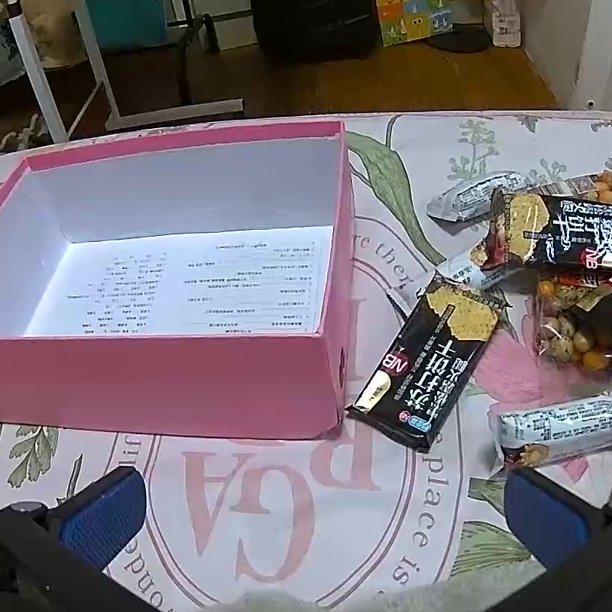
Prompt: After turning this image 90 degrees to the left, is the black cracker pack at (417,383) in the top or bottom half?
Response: top

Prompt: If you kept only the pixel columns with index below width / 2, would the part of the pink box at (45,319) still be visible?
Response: yes

